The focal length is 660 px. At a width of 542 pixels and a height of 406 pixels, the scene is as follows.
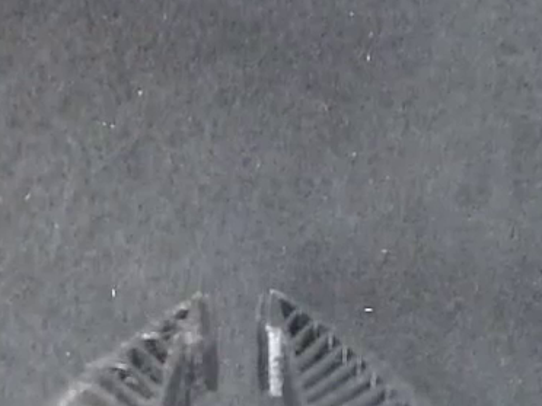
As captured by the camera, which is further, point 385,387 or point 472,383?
point 472,383

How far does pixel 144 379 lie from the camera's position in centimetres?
10.4

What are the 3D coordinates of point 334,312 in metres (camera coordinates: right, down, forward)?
(0.016, 0.028, 0.167)

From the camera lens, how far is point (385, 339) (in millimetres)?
169

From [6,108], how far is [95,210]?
1.27 inches

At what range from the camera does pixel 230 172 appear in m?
0.167

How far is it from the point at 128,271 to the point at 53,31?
62 millimetres

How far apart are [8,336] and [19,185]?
0.036 m

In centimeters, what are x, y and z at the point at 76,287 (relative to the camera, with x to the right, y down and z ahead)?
(-4.7, 2.0, 15.9)

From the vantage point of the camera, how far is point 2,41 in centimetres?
16.2

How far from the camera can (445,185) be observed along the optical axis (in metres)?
0.174

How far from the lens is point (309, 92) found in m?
0.171

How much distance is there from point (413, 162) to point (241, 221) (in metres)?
0.048

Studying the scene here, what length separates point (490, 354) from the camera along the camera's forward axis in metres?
0.172

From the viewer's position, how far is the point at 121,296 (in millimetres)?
160

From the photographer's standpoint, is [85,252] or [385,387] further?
[85,252]

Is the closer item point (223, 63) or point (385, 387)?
point (385, 387)

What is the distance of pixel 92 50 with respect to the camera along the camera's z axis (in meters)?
0.165

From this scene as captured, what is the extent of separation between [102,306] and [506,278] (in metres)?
0.104

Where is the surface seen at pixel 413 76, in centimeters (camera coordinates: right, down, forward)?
(3.7, -3.3, 17.5)

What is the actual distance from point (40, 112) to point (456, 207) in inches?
4.25
